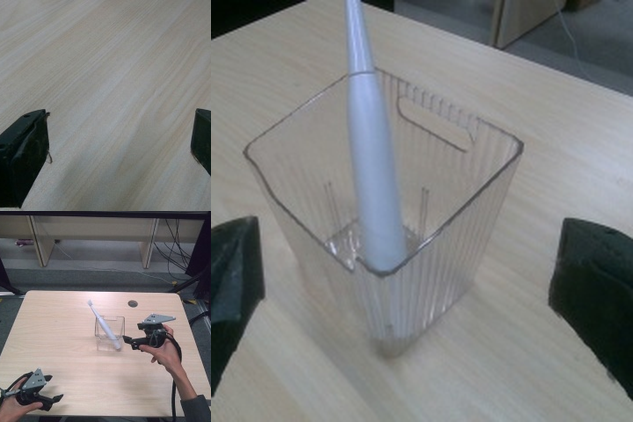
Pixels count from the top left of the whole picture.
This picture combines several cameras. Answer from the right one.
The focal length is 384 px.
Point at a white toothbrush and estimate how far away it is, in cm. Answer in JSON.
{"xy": [375, 167], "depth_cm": 20.6}
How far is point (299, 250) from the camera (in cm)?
23.2
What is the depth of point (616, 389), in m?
0.210
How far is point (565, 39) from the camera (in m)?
1.685
